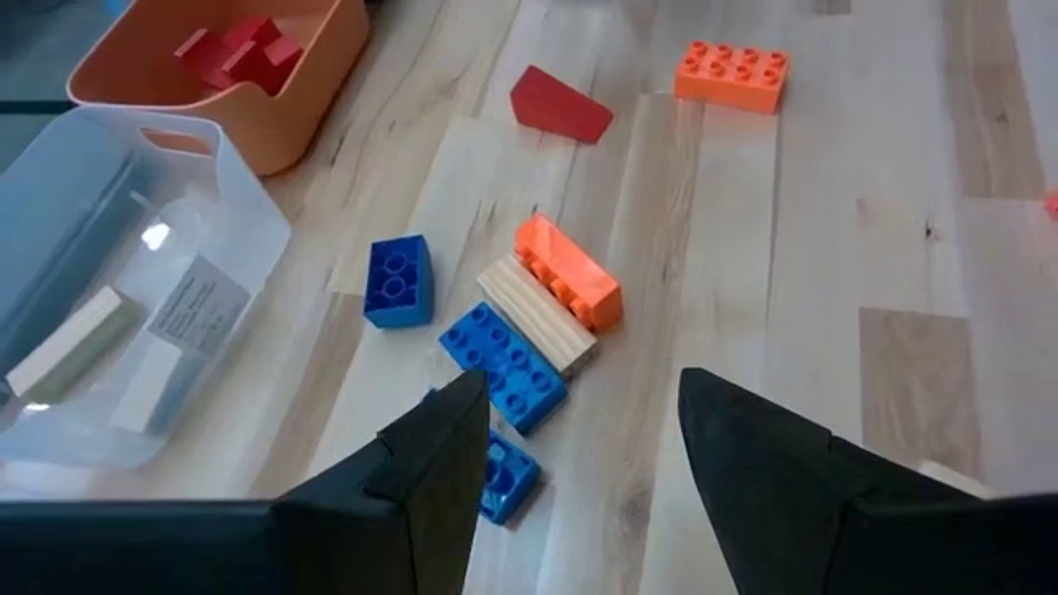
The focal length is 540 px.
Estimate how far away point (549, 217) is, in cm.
33.0
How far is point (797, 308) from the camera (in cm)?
27.3
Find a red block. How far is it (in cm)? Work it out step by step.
Location: (556, 109)
Opposite edges: (515, 87), (600, 136)
Size in the image = sqrt((600 - 515)^2 + (136 - 87)^2) = 98 px
True size ≈ 6.4 cm
Depth = focal length * true size / size in the image = 540 * 6.4 / 98 = 35.3 cm
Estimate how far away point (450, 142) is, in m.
0.38
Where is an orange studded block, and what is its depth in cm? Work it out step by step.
Location: (552, 257)
Opposite edges: (521, 225), (617, 321)
Size in the image = sqrt((617 - 521)^2 + (321 - 225)^2) = 136 px
True size ≈ 7.3 cm
Depth = focal length * true size / size in the image = 540 * 7.3 / 136 = 29.0 cm
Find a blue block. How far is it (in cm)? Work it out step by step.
Location: (486, 347)
Opposite edges: (461, 317), (546, 414)
Size in the image = sqrt((546 - 461)^2 + (414 - 317)^2) = 129 px
True size ≈ 6.8 cm
Depth = focal length * true size / size in the image = 540 * 6.8 / 129 = 28.5 cm
